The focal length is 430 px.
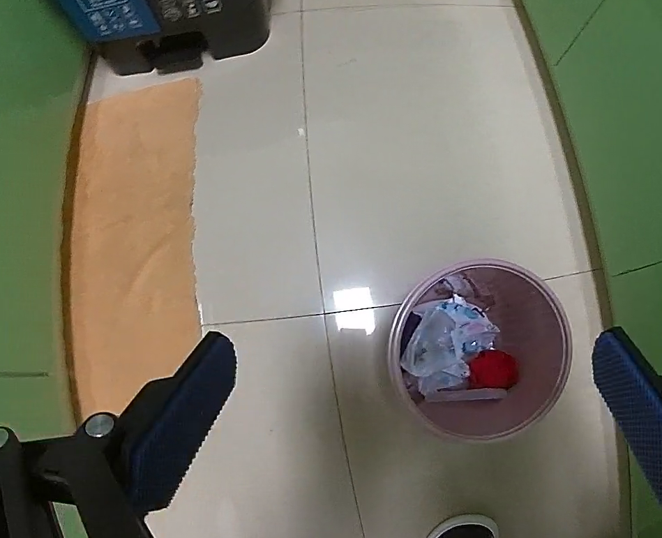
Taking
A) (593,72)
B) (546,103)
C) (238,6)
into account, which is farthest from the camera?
(546,103)

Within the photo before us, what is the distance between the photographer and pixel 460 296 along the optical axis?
24.24 inches

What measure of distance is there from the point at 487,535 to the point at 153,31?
1015mm

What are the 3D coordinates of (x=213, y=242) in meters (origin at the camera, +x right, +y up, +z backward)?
(-0.193, 0.039, -0.687)

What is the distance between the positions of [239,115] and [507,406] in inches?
24.92

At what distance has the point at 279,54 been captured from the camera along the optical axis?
2.428ft

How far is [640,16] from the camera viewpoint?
1.229 ft

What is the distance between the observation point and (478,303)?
2.008ft

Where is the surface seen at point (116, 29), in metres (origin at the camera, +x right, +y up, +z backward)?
(-0.405, 0.399, -0.611)

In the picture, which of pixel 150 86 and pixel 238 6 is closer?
pixel 238 6

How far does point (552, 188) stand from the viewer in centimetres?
67.3

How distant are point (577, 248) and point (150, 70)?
88.2 cm

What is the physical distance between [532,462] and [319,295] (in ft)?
1.467

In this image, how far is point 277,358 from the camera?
0.656 metres

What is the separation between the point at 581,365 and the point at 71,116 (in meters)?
1.040

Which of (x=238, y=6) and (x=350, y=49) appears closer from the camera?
(x=238, y=6)

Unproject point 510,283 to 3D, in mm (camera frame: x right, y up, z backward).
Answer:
(215, -21, -489)

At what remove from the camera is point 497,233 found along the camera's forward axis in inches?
26.21

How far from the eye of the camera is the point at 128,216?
0.699m

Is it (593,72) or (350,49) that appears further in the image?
(350,49)

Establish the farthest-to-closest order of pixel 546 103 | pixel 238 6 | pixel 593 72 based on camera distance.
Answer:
pixel 546 103
pixel 238 6
pixel 593 72

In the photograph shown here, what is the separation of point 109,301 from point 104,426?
0.691 meters

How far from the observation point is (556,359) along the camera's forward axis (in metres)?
0.451
